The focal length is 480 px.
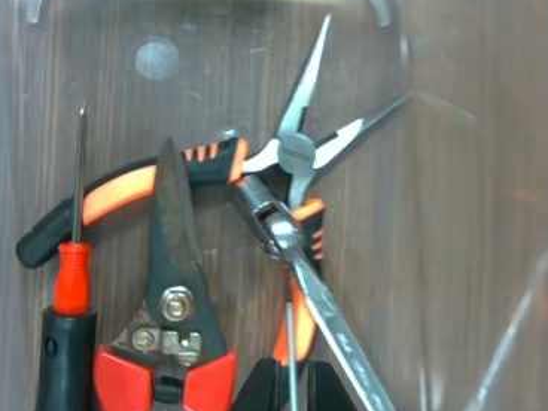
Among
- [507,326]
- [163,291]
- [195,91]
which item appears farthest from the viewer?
[507,326]

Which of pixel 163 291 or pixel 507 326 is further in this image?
pixel 507 326

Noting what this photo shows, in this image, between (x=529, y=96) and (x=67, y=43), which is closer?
(x=67, y=43)

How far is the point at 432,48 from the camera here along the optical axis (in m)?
0.214

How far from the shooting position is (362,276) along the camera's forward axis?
20.9cm

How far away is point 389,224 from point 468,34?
95 millimetres

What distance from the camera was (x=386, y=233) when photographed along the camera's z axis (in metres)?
0.211

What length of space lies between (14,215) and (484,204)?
19.9 centimetres

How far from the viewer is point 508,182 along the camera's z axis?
0.221m

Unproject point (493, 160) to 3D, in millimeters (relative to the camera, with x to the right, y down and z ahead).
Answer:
(102, -21, 220)

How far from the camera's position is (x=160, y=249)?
17.5 cm

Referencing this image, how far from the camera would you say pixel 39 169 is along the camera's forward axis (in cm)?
18.8

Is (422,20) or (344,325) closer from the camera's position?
(344,325)

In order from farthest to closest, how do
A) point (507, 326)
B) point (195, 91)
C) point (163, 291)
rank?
point (507, 326), point (195, 91), point (163, 291)

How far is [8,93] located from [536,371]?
0.260 meters

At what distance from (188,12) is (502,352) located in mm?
206

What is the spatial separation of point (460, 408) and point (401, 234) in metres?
0.086

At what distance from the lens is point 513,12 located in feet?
0.726

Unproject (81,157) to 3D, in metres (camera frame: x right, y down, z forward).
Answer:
(-0.075, -0.019, 0.190)

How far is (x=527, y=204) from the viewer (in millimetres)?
223

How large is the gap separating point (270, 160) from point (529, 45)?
0.140m

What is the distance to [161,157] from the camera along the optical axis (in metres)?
0.175

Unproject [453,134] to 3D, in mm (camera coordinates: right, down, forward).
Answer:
(82, -32, 216)
